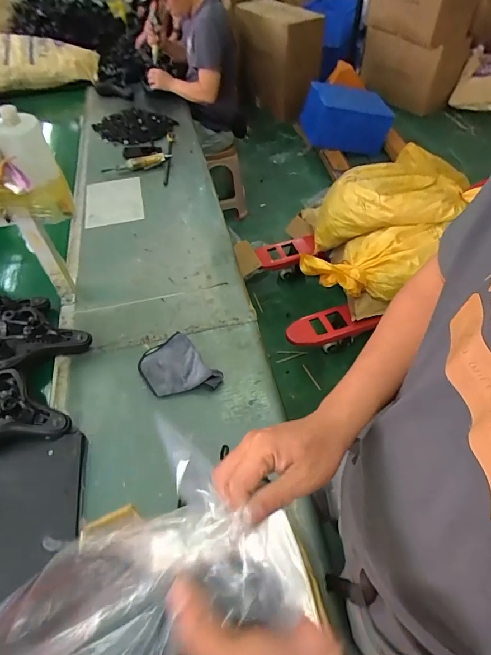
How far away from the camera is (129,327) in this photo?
99.1 centimetres

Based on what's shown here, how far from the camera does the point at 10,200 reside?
2.663ft

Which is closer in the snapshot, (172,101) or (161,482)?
(161,482)

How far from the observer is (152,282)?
3.545 feet

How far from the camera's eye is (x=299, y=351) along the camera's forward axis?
1.755 meters

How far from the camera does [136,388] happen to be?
89.9 cm

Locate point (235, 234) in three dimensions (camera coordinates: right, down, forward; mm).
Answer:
(-56, -526, 2118)

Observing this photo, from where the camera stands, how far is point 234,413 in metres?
0.845

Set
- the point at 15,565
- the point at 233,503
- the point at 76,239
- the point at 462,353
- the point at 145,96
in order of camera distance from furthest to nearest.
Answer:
1. the point at 145,96
2. the point at 76,239
3. the point at 15,565
4. the point at 233,503
5. the point at 462,353

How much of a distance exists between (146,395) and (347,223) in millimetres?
1107

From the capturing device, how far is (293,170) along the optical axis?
2637mm

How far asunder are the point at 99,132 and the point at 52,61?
0.592 meters

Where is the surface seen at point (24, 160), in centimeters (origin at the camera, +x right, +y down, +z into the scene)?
(-46.1, -34.8, 77.8)

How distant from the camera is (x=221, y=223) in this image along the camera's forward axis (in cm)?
129.0

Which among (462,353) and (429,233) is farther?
(429,233)

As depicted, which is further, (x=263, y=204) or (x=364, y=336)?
(x=263, y=204)

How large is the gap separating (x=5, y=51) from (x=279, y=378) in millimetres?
2154

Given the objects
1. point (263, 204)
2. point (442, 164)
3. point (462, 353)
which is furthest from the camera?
point (263, 204)

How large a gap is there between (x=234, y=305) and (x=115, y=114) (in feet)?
4.052

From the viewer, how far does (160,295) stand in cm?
106.5

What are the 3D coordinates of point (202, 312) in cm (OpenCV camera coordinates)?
(-11.7, -4.1, 102.2)

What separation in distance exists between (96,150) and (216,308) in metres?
0.941

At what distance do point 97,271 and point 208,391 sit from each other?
53.5 centimetres
